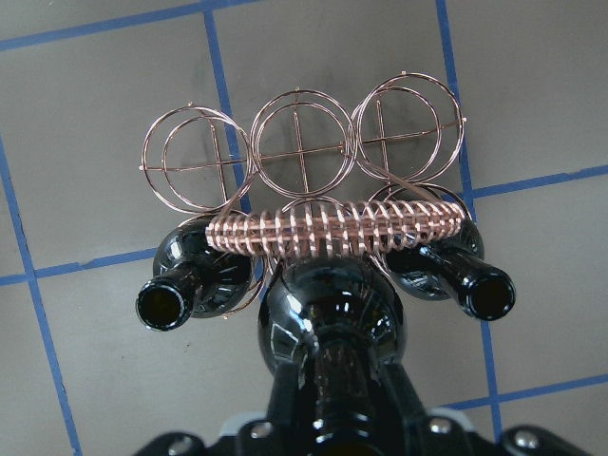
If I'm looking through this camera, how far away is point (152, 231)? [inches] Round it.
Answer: About 19 inches.
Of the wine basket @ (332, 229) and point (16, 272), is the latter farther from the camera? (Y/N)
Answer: Y.
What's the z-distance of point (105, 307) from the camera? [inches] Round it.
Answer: About 19 inches.
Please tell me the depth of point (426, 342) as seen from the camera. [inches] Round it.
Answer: About 19 inches.
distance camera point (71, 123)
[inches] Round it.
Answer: About 18 inches.
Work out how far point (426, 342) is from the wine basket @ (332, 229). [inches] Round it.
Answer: About 15 inches.
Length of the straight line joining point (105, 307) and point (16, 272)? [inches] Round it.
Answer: About 4 inches.
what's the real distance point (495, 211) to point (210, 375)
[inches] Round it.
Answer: About 14 inches.
